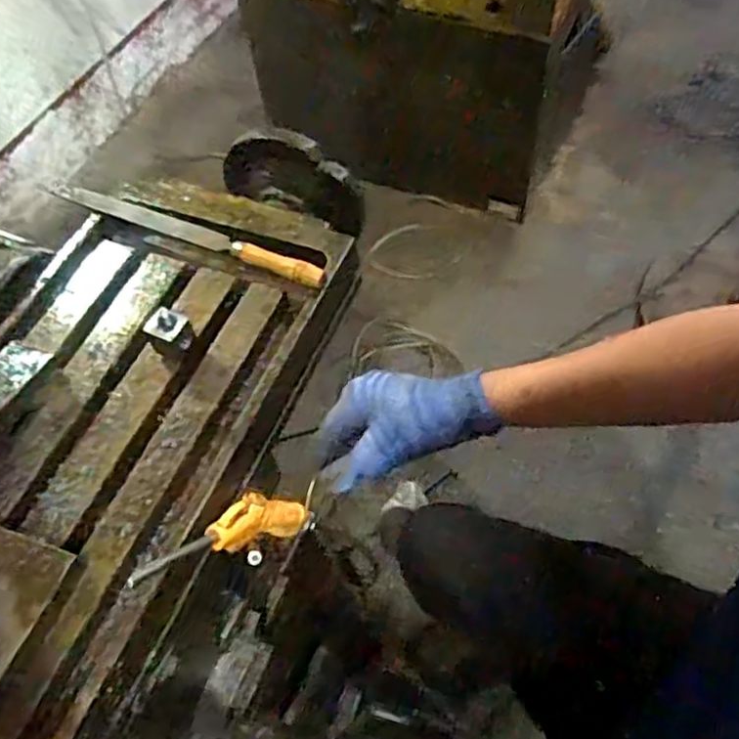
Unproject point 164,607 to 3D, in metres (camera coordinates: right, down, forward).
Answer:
(-0.145, 0.170, 0.492)

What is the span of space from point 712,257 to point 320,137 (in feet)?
3.579

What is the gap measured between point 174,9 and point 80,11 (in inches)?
16.15

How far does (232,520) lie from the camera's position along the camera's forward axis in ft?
1.593

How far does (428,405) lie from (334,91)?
1591 mm

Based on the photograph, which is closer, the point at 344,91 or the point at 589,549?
the point at 589,549

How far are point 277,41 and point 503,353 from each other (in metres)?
0.976

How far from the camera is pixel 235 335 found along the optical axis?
1.861 feet

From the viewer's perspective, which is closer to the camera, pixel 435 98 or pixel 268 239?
pixel 268 239

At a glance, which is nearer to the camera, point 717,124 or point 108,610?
point 108,610

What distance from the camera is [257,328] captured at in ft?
1.856

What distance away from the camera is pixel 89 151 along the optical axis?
202.9 cm

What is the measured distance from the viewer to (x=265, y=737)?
0.571 m

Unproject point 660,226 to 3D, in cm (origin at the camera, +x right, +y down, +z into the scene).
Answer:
(78.6, -38.5, 182.8)

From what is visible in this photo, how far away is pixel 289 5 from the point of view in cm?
164.6

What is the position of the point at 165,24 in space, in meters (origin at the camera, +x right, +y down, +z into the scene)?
(-0.609, -1.036, 2.167)

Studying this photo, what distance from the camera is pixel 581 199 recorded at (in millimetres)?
1846

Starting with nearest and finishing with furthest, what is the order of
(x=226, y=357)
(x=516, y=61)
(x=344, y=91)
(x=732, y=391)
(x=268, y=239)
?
(x=732, y=391), (x=226, y=357), (x=268, y=239), (x=516, y=61), (x=344, y=91)

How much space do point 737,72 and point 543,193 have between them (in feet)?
2.370

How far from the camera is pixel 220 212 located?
2.087 ft

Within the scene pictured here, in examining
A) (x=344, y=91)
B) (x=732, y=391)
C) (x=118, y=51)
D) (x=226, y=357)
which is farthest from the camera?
(x=118, y=51)

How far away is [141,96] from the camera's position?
7.020 feet

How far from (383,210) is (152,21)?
97.1cm
